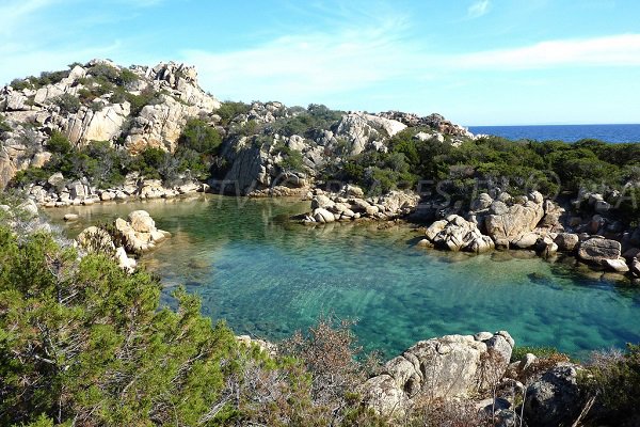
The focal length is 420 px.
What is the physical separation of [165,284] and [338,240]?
13961 millimetres

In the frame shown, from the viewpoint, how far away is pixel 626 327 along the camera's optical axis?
17.3 m

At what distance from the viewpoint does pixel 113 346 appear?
5.63 meters

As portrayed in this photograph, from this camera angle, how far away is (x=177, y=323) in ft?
22.2

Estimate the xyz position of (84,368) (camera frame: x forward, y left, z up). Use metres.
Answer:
(5.38, 3.03, -2.00)

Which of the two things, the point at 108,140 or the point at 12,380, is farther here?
the point at 108,140

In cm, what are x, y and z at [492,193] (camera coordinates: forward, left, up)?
(3553, -1469, 168)

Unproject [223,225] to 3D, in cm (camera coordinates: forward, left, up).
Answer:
(3628, 840, -107)

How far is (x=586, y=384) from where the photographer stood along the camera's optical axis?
342 inches

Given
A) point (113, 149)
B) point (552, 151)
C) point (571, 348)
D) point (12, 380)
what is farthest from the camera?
point (113, 149)

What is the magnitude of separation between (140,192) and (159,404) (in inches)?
1984

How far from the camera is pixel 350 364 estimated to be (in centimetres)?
1014

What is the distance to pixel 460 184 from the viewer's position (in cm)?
3778

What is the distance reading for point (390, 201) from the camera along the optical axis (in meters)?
41.7

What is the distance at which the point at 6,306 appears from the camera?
5613 mm

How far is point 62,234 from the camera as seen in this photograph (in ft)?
91.7

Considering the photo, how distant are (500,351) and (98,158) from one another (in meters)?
53.1

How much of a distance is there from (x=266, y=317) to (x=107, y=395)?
12.7 meters

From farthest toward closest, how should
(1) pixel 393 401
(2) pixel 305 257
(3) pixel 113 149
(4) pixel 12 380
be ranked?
(3) pixel 113 149
(2) pixel 305 257
(1) pixel 393 401
(4) pixel 12 380

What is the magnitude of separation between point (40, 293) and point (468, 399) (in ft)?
30.8

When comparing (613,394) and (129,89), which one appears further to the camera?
(129,89)

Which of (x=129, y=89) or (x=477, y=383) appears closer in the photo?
(x=477, y=383)

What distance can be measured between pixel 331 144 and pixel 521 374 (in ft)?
161
